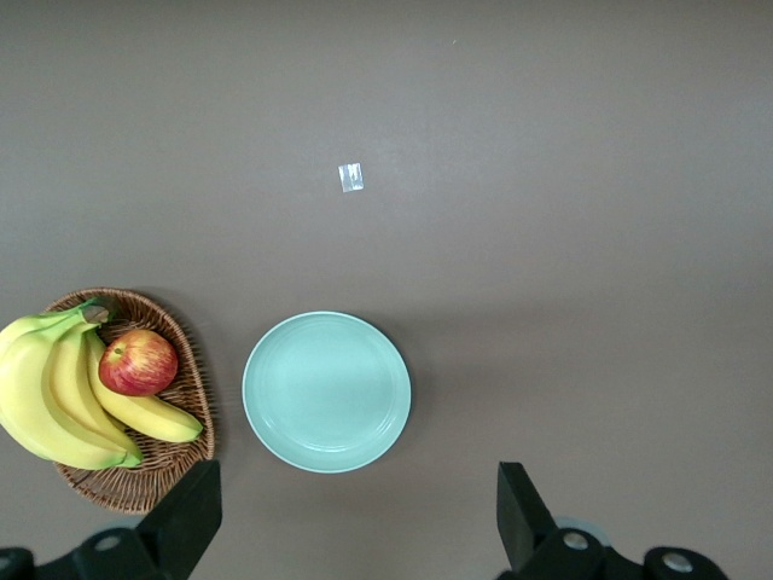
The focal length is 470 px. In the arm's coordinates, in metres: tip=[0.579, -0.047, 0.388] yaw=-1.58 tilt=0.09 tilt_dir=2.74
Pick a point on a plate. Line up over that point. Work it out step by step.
Plate: at (326, 386)
Going straight down, the gripper lands at: (392, 291)
Gap right in the picture ≈ -0.082 m
Gap up in the picture ≈ -0.114 m
Picture right, in the arm's axes = (cos(yaw), sin(yaw)) = (cos(-1.58), sin(-1.58)) = (-0.009, -1.000)
Picture up, in the arm's axes = (-sin(yaw), cos(yaw)) = (1.000, -0.009)
Move = gap right × picture right + gap up × picture up = -0.082 × (-0.009, -1.000) + (-0.114) × (1.000, -0.009) = (-0.113, 0.083) m
New position = tip + move = (0.579, -0.047) + (-0.113, 0.083) = (0.466, 0.036) m
Length of the move = √((-0.113)² + 0.083²) = 0.140 m
Lined up before moving (within 0.02 m)? 0.140 ≥ 0.02, so no
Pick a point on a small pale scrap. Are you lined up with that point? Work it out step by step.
Small pale scrap: at (350, 172)
Going straight down, the gripper lands at: (392, 291)
Gap right in the picture ≈ -0.045 m
Gap up in the picture ≈ 0.140 m
Picture right, in the arm's axes = (cos(yaw), sin(yaw)) = (cos(-1.58), sin(-1.58)) = (-0.009, -1.000)
Picture up, in the arm's axes = (-sin(yaw), cos(yaw)) = (1.000, -0.009)
Move = gap right × picture right + gap up × picture up = -0.045 × (-0.009, -1.000) + 0.140 × (1.000, -0.009) = (0.140, 0.044) m
New position = tip + move = (0.579, -0.047) + (0.140, 0.044) = (0.719, -0.003) m
Length of the move = √(0.140² + 0.044²) = 0.147 m
Lined up (within 0.02 m)? 0.147 ≥ 0.02, so no
